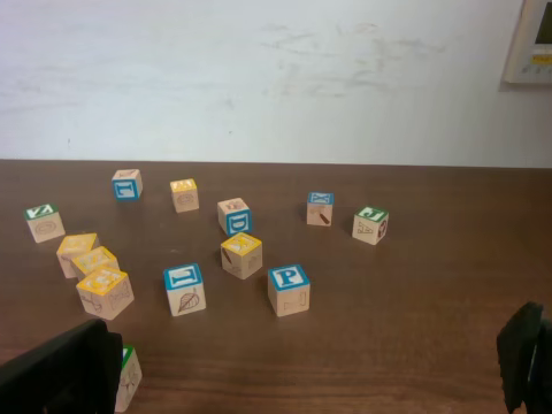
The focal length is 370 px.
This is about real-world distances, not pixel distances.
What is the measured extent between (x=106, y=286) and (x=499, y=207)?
0.491 meters

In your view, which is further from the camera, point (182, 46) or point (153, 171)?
point (153, 171)

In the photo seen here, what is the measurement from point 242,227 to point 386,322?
197 mm

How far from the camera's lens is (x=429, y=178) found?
582mm

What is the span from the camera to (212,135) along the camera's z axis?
0.614 m

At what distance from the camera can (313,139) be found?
61.2 cm

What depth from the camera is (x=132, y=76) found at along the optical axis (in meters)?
0.570

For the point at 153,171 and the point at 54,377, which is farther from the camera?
the point at 153,171

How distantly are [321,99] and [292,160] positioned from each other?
0.112 metres

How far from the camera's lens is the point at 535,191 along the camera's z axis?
1.774 ft

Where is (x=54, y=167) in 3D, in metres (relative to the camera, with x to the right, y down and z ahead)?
(-0.356, -0.064, 0.616)

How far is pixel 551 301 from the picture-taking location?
0.341 metres

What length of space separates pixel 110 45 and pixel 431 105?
1.612 feet

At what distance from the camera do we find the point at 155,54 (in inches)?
21.80

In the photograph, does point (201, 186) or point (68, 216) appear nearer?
point (68, 216)

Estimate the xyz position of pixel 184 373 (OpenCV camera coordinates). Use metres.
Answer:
(-0.068, 0.125, 0.283)

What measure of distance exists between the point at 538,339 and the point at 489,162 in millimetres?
633

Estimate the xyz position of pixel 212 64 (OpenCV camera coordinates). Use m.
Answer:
(-0.094, -0.211, 0.558)

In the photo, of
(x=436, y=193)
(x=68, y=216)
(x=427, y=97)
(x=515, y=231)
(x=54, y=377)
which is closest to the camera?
(x=54, y=377)

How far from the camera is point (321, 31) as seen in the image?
0.530 metres

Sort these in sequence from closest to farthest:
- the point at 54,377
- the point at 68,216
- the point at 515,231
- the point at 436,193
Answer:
the point at 54,377, the point at 515,231, the point at 68,216, the point at 436,193

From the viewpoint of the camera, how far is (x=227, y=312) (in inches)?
13.27

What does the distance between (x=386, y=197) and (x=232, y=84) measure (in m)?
0.287
